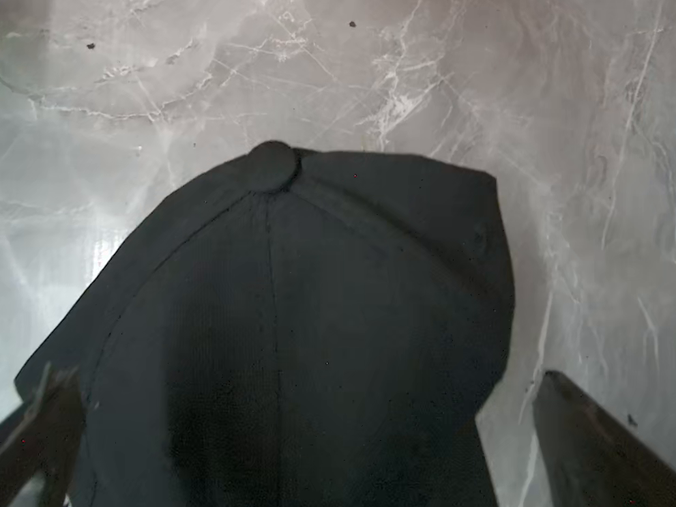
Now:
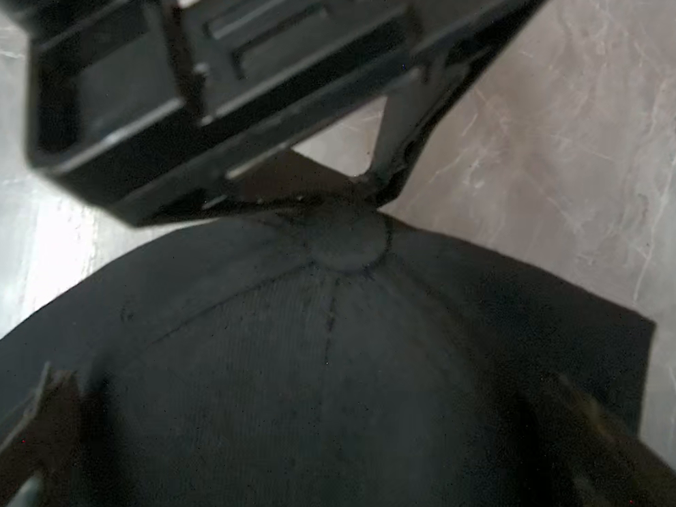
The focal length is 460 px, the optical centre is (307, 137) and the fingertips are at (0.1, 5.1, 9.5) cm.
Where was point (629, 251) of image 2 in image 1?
[594, 205]
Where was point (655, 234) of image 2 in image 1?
[615, 188]
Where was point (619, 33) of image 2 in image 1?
[569, 21]
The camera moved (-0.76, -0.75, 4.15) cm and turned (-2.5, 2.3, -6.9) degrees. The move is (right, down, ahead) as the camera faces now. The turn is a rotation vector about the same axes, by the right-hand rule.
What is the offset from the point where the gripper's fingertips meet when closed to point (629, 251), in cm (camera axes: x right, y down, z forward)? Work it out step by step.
Match in image 1: (594, 205)
Lens distortion: small
Without the rotation = (594, 205) rotated by (2.5, -2.3, 6.9) degrees = (558, 215)
Disparity in x = 558 − 629 = -71 px
Pixels from centre = 558 − 307 = 251 px
Depth = (focal length × move right − pixels from centre × move ahead) ÷ disparity = (460 × (-0.76) − 251 × 4.15) ÷ (-71) = (-349.6 − 1041.65) ÷ (-71) = -1391.25 ÷ (-71) = 19.6 cm
Right of the camera ≈ 13.8 cm
Down from the camera ≈ 4.6 cm
From the fingertips = (right, down, depth) − fingertips = (13.8, 4.6, 19.6) − (0.1, 5.1, 9.5) = (13.7, -0.5, 10.1) cm
Would the fingertips close on that exact spot? no
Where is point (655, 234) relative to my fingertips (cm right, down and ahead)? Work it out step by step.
Match in image 1: (615, 188)
Lens distortion: small
Without the rotation = (615, 188) rotated by (2.5, -2.3, 6.9) degrees = (581, 201)
Disparity in x = 581 − 655 = -74 px
Pixels from centre = 581 − 307 = 274 px
Depth = (focal length × move right − pixels from centre × move ahead) ÷ disparity = (460 × (-0.76) − 274 × 4.15) ÷ (-74) = (-349.6 − 1137.1) ÷ (-74) = -1486.7 ÷ (-74) = 20.1 cm
Right of the camera ≈ 15.3 cm
Down from the camera ≈ 4.0 cm
From the fingertips = (right, down, depth) − fingertips = (15.3, 4.0, 20.1) − (0.1, 5.1, 9.5) = (15.2, -1.1, 10.6) cm
Would the fingertips close on that exact spot? no
